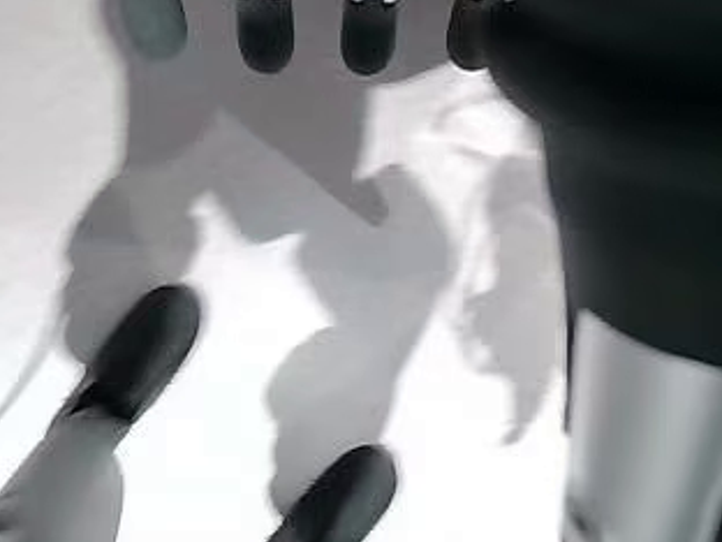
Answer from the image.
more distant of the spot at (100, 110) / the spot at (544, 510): The spot at (544, 510).
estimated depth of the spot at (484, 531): 75.9 centimeters.
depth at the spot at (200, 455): 67.7 centimeters.
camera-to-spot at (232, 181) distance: 67.7 centimeters.
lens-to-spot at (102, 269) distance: 65.0 centimeters.
